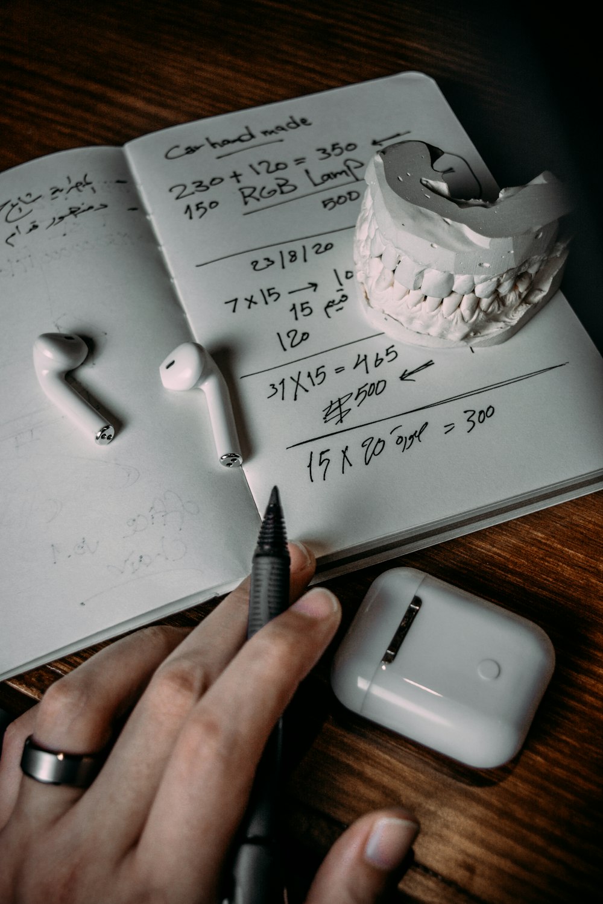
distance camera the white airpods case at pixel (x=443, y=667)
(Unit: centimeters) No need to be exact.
Approximately 22 cm.
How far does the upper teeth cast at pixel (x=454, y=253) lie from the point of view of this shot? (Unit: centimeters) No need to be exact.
24 cm from the camera.
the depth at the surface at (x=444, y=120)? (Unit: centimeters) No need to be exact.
Close to 32 cm.
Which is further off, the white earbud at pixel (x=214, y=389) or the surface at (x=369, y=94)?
The farther one is the surface at (x=369, y=94).
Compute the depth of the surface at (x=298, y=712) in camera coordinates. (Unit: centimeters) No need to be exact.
Roughly 23 cm from the viewpoint.
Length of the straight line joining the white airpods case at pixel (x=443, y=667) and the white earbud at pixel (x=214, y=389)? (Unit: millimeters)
Looks like 104 mm.
